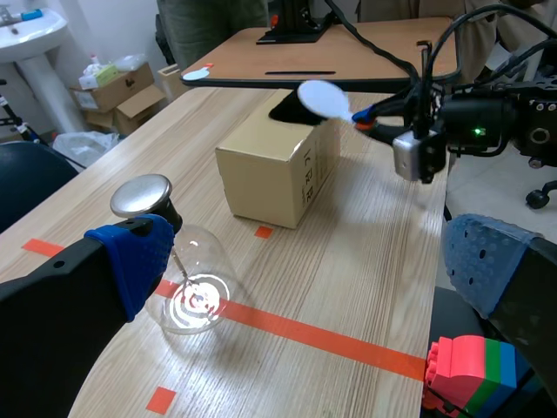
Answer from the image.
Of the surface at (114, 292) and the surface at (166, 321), the surface at (166, 321) is lower.
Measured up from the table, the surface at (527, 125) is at 11.9 centimetres.
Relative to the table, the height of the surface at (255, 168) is 8.4 centimetres.
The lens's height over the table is 31.0 centimetres.
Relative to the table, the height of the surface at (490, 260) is 23.4 centimetres.
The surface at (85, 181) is 0.0 centimetres above the table.
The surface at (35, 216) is 0.0 centimetres above the table.
